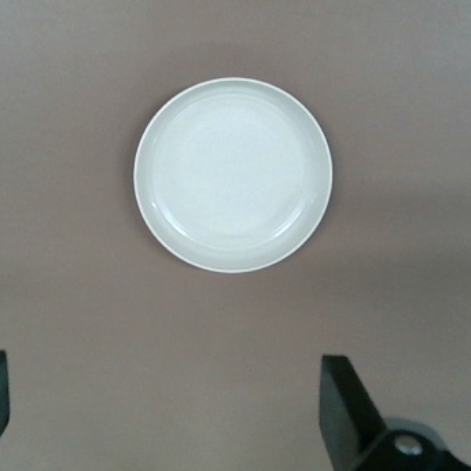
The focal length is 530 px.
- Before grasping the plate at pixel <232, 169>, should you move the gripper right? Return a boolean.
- true
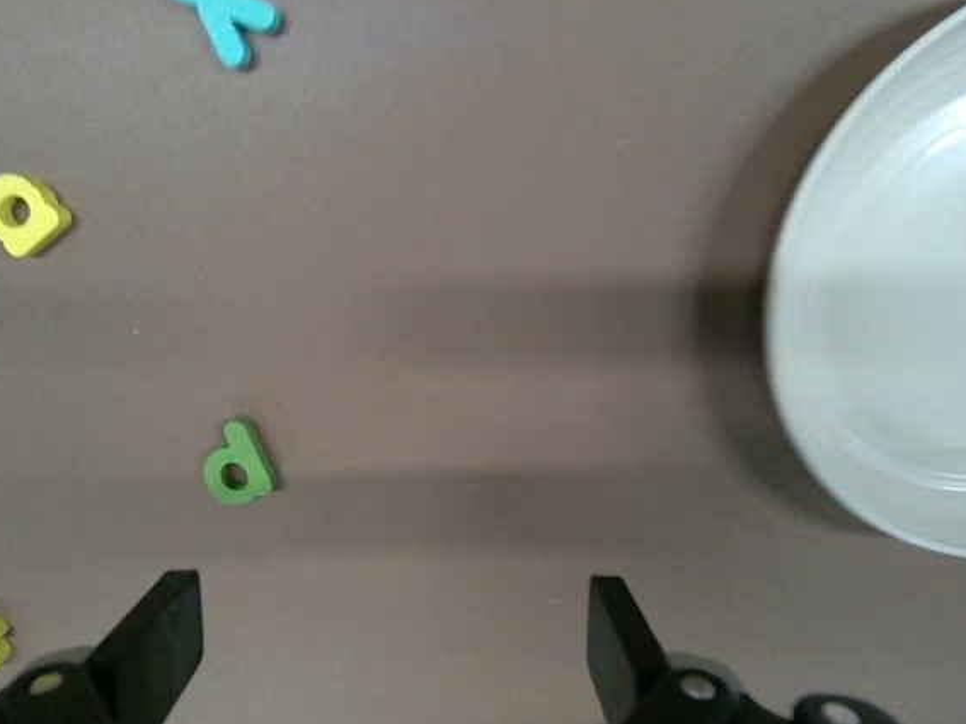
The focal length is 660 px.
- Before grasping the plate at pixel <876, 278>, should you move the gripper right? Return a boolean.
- true
